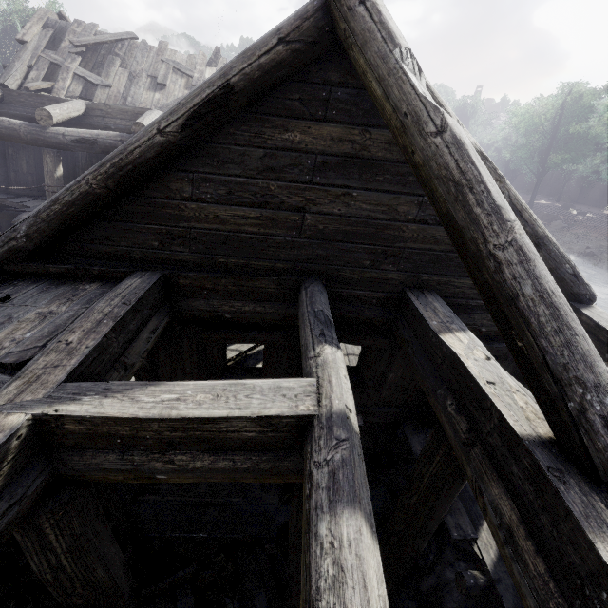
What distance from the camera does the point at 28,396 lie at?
7.25 ft

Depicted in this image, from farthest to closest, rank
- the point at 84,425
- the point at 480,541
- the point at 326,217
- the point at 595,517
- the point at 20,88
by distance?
the point at 20,88, the point at 480,541, the point at 326,217, the point at 84,425, the point at 595,517

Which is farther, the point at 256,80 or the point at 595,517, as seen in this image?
the point at 256,80

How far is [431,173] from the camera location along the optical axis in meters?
2.40

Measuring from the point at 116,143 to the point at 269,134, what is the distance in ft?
23.2

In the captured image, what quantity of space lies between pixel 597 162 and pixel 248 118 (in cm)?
3549

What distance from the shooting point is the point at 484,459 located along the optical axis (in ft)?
8.25

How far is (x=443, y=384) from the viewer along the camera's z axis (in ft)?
10.7

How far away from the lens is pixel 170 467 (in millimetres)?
2346

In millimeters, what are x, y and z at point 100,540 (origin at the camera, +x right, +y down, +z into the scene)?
(-1981, 2295, 2955)

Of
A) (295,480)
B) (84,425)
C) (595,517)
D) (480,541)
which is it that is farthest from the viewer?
(480,541)

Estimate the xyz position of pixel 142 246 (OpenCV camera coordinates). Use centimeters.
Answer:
(-226, -81, 426)

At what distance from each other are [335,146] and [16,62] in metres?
13.1

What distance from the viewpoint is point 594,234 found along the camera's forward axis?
26.8 meters

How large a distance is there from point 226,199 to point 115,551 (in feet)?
13.8

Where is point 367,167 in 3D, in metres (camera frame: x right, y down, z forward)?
(0.80, -1.72, 3.84)

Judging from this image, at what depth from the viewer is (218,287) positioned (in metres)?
4.37

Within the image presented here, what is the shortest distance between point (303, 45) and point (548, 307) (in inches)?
130

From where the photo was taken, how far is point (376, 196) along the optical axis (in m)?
4.00

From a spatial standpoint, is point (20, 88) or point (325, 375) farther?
point (20, 88)

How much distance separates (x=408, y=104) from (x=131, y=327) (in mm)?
3519

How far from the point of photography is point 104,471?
2.33 meters

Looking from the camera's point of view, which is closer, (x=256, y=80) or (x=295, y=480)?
(x=295, y=480)
